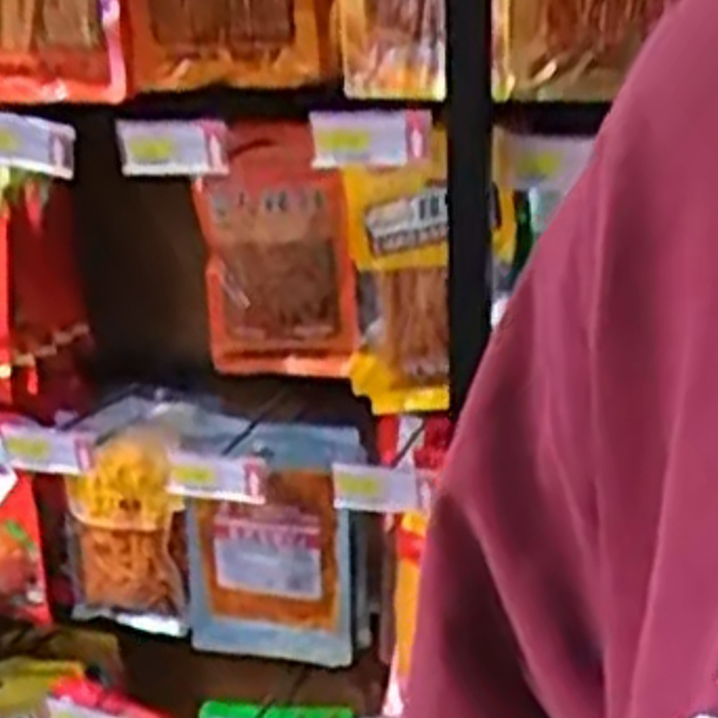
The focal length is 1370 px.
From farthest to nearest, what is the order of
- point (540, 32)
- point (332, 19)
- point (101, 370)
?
point (101, 370) → point (332, 19) → point (540, 32)

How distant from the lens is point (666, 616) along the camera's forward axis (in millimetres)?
291

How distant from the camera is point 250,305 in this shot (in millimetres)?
1406

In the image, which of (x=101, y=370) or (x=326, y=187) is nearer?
(x=326, y=187)

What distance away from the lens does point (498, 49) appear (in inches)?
43.96

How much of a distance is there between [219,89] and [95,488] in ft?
1.464

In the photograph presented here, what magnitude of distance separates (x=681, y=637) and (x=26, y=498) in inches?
49.11

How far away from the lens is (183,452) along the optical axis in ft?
4.250

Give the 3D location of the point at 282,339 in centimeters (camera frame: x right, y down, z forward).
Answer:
(-7.9, -2.0, 141.3)

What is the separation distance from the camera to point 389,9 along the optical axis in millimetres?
1225

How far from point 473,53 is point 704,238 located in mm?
785

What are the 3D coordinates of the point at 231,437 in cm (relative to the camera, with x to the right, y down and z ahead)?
(-12.6, 7.8, 135.7)

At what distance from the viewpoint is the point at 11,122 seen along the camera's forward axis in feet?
3.966

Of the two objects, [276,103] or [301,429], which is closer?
[276,103]

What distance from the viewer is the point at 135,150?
45.17 inches

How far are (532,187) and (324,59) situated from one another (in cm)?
25.8

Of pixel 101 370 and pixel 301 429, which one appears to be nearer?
pixel 301 429

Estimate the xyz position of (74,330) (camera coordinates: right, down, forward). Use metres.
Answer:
(-0.314, -0.031, 1.524)

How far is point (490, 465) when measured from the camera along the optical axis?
0.375 meters

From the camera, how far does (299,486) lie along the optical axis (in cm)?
135.9

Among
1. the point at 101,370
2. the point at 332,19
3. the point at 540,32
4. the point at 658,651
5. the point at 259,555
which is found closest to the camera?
the point at 658,651

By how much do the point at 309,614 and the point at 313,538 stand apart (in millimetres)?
106

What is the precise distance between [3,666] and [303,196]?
62.1 centimetres
